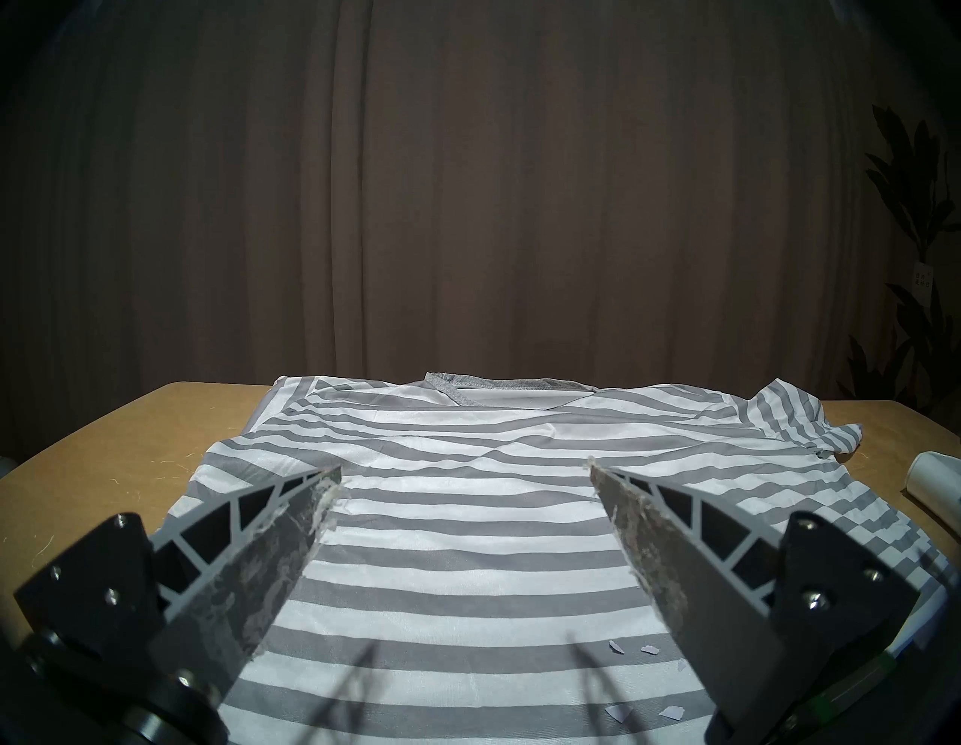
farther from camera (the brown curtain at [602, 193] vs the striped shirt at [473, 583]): brown curtain
